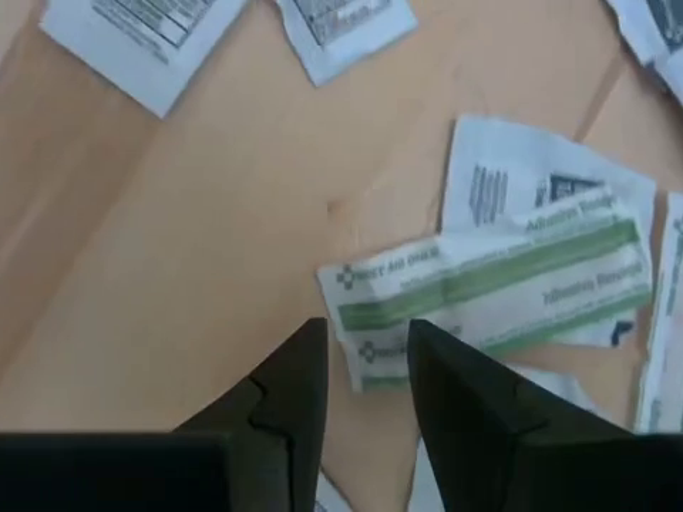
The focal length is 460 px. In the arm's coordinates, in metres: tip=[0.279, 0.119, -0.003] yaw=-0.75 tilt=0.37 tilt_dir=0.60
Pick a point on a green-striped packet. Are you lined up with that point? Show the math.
Green-striped packet: at (360, 305)
Going straight down, the gripper lands at: (366, 333)
Offset right in the picture ≈ -0.001 m
Offset up in the picture ≈ 0.007 m
Picture right, in the arm's axes = (cos(yaw), sin(yaw)) = (cos(-0.75), sin(-0.75)) = (0.732, -0.682)
Picture up, in the arm's axes = (-sin(yaw), cos(yaw)) = (0.682, 0.732)
Move = offset right * picture right + offset up * picture up = -0.001 * (0.732, -0.682) + 0.007 * (0.682, 0.732) = (0.004, 0.006) m
Target = tip + move = (0.279, 0.119) + (0.004, 0.006) = (0.283, 0.125) m
Length of the move = sqrt(0.004^2 + 0.006^2) = 0.007 m
Lined up (within 0.02 m)? 0.007 < 0.02, so yes
